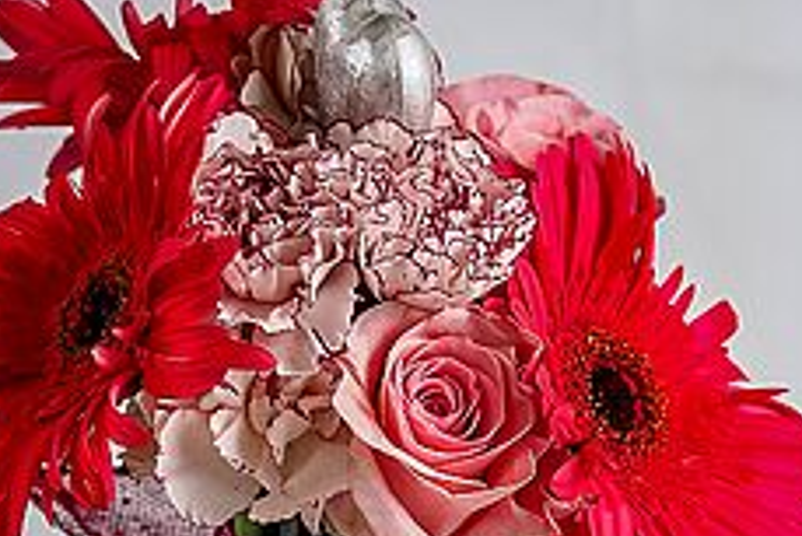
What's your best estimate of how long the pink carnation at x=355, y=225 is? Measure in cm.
I'd guess 7.6 centimetres.
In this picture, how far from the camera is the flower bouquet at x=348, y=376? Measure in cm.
About 101.7 centimetres from the camera.
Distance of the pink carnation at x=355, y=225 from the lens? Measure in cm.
The depth is 102.1 centimetres.
